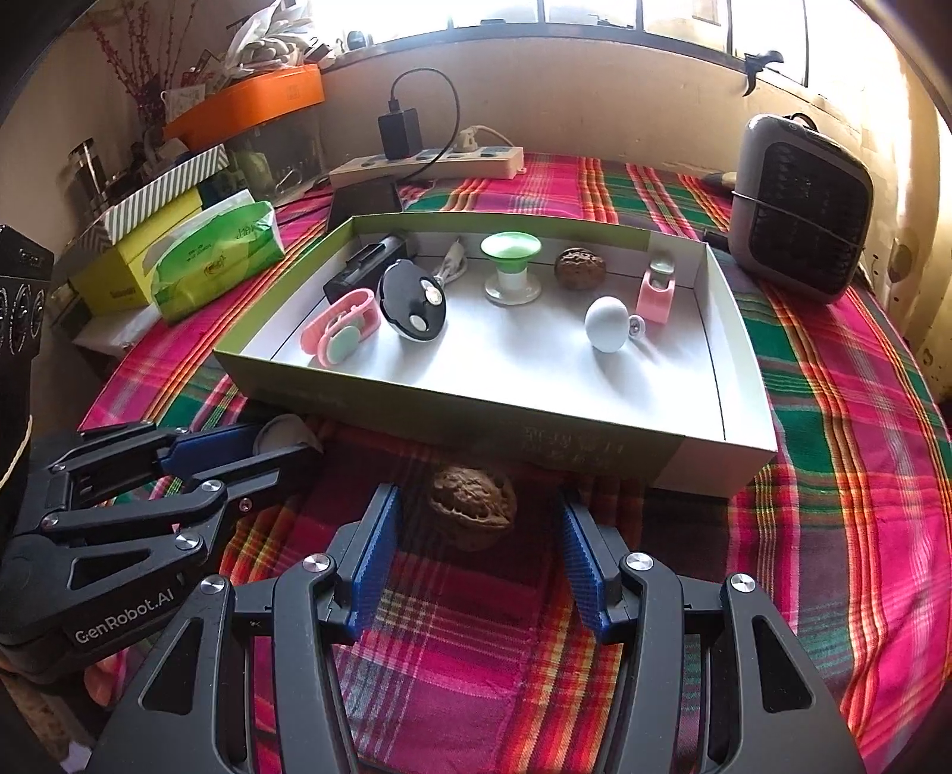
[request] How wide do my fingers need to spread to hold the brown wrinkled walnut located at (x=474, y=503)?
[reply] 2.6 centimeters.
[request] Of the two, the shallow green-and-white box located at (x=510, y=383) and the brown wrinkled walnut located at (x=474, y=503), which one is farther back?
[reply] The shallow green-and-white box.
